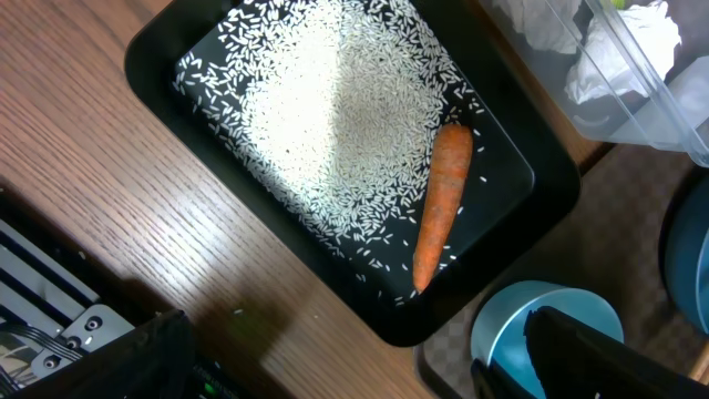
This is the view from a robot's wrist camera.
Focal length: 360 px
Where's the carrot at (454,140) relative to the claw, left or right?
Going by the photo, right.
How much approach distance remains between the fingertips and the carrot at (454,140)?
Around 17.4 centimetres forward.
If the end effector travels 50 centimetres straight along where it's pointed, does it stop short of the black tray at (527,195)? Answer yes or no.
no
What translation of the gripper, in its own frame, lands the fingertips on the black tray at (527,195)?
The gripper should go 14.1 centimetres right, 5.4 centimetres down and 19.6 centimetres forward.
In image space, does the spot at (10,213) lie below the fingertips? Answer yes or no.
No.
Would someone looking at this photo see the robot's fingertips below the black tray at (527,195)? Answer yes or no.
Yes.
